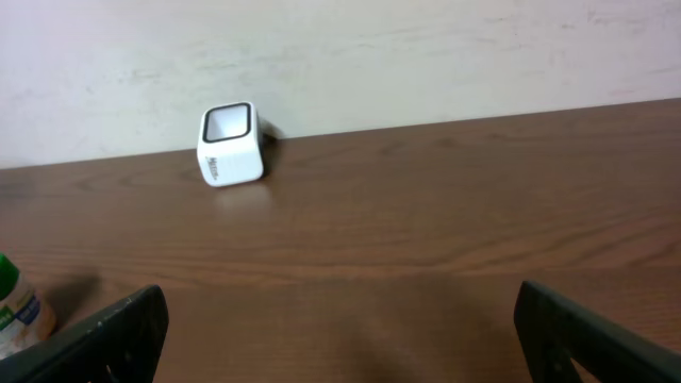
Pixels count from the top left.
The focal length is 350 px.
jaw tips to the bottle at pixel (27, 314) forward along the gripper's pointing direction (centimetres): 15.9
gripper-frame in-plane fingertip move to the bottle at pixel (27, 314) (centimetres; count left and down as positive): [27.9, 15.7]
